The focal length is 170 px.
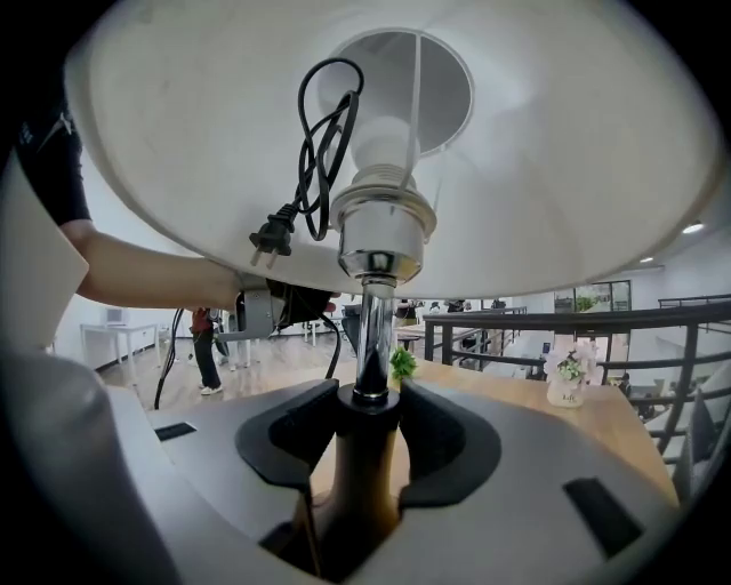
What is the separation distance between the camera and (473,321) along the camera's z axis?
912 millimetres

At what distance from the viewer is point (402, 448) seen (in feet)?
1.03

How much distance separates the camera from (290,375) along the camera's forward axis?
2.387 ft

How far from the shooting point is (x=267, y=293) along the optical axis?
0.16 m

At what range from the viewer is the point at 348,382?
70.7 cm

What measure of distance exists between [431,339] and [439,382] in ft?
1.85

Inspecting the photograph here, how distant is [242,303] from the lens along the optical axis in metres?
0.15

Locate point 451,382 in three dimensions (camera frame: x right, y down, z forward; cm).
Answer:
(35.9, 38.6, 65.6)

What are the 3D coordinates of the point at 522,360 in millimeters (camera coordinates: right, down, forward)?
(839, 369, 721)

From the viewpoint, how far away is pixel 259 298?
15.6 cm

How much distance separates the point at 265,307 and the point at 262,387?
2.71m

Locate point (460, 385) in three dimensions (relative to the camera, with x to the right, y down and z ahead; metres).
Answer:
(0.381, 0.384, 0.615)

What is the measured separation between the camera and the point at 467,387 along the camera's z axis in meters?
0.59

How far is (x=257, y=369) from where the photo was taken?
106.61 inches
